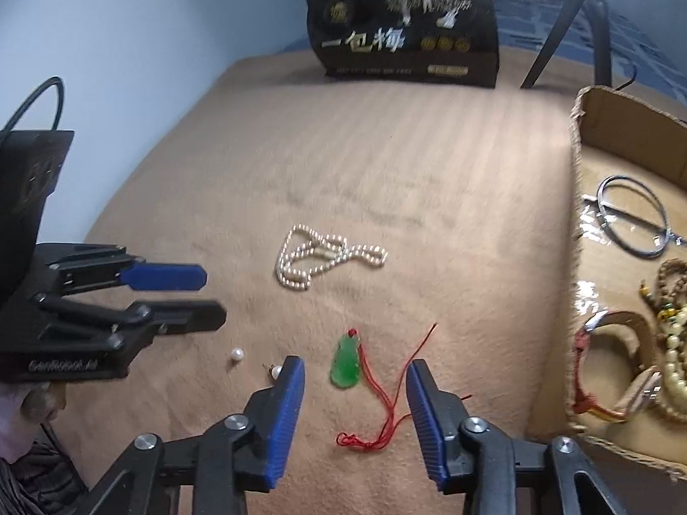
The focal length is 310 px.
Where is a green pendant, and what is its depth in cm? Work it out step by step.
Pixel: (346, 363)
Edges: (345, 333), (345, 389)
Span in pixels = 389 - 333 = 56 px
True span ~ 3.3 cm
Distance = focal length * true span / span in pixels = 310 * 3.3 / 56 = 18.3 cm
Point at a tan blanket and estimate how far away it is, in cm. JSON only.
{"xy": [399, 159], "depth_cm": 25.0}
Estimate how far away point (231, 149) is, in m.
0.34
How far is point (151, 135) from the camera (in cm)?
44.2
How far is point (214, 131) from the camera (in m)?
0.39
